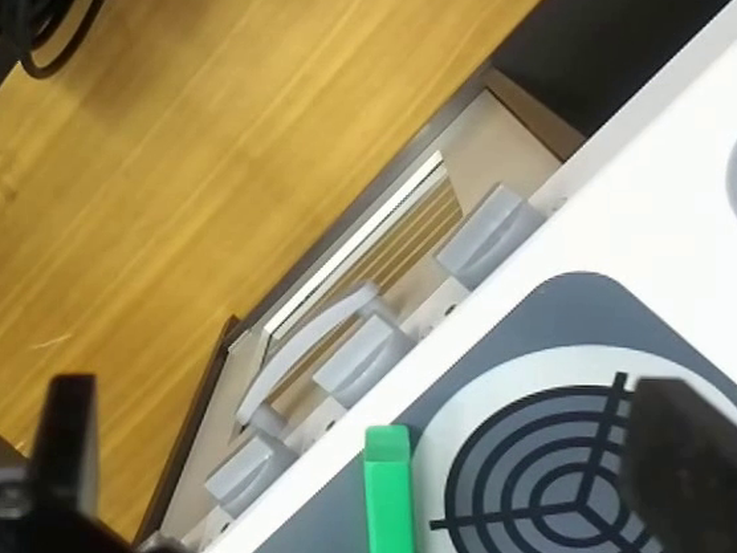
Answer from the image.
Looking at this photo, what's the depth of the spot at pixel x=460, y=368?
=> 34.0 centimeters.
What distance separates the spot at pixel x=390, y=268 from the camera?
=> 58.8 centimeters.
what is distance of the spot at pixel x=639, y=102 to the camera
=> 39.9 centimeters.
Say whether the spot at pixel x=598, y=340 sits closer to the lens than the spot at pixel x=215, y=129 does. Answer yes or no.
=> Yes.
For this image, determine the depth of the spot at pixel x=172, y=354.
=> 90.0 centimeters.
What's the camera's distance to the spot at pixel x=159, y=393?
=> 91.1 centimeters.
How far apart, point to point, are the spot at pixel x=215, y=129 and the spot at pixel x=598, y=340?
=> 56.6 centimeters.
